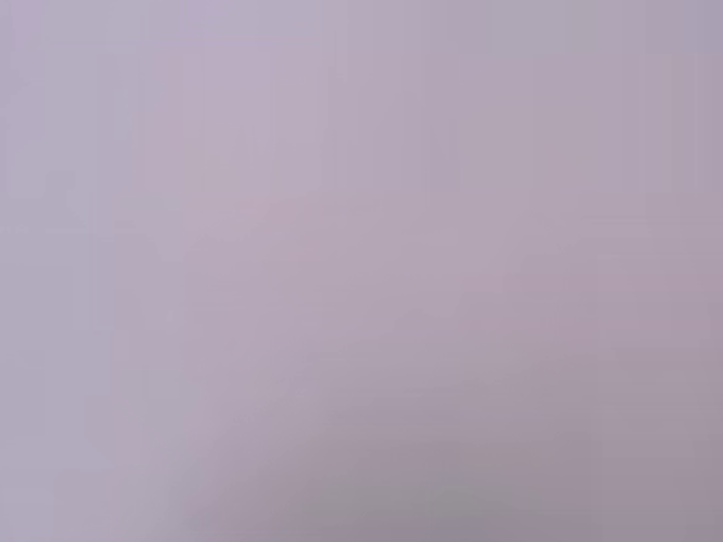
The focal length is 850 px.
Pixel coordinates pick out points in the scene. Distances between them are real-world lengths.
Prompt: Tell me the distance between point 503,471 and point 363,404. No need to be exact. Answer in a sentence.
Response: The segment joining point 503,471 and point 363,404 has a length of 4 cm.

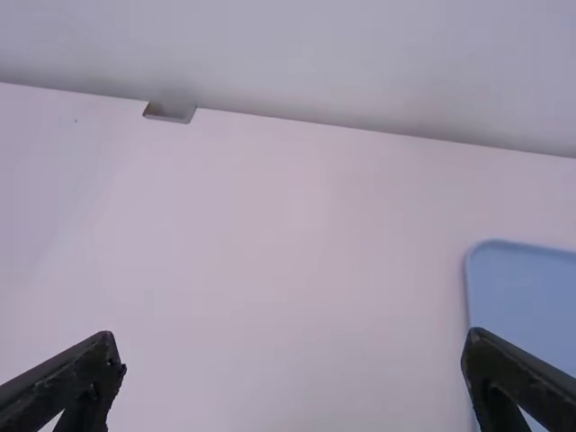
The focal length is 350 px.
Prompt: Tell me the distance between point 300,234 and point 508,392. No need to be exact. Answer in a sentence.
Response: The segment joining point 300,234 and point 508,392 has a length of 29 cm.

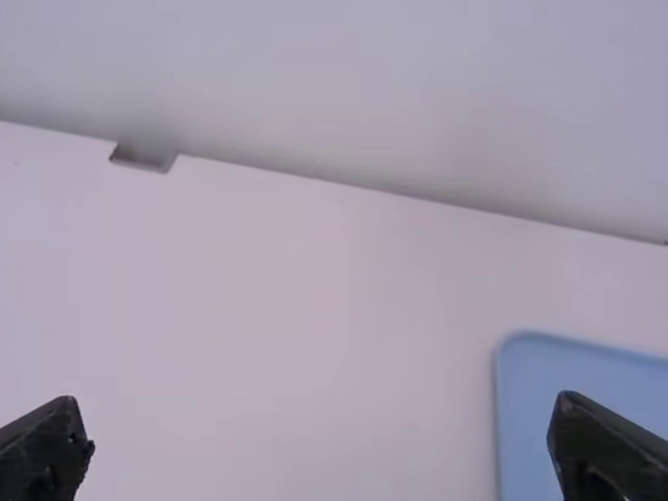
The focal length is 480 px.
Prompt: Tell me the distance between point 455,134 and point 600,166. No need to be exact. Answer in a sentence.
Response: The segment joining point 455,134 and point 600,166 has a length of 14 cm.

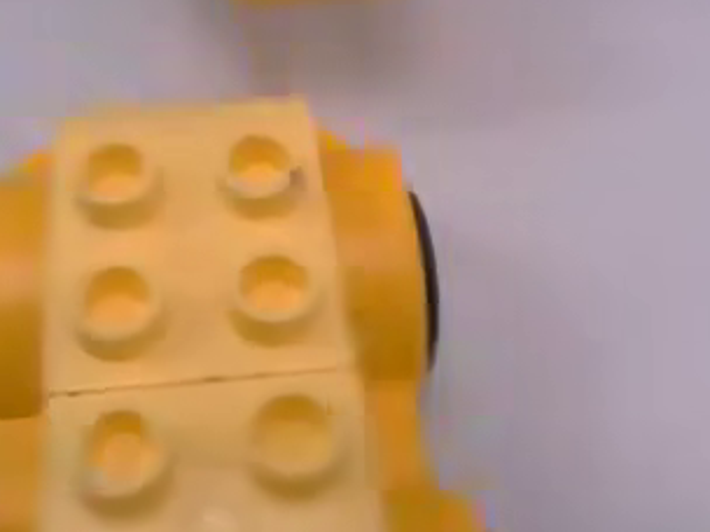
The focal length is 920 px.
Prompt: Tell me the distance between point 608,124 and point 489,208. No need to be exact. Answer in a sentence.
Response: The segment joining point 608,124 and point 489,208 has a length of 3 cm.

